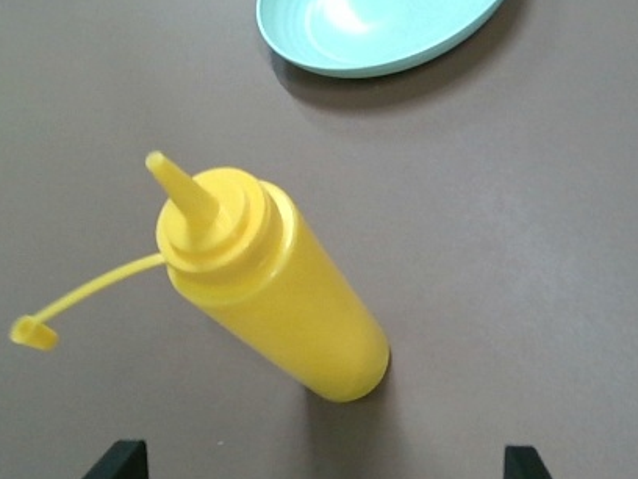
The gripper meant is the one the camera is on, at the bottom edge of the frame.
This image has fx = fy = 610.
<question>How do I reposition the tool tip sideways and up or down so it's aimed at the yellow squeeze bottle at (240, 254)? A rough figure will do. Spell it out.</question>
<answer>three centimetres to the left; five centimetres up</answer>
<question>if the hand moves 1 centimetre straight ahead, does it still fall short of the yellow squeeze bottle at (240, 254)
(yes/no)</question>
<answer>yes</answer>
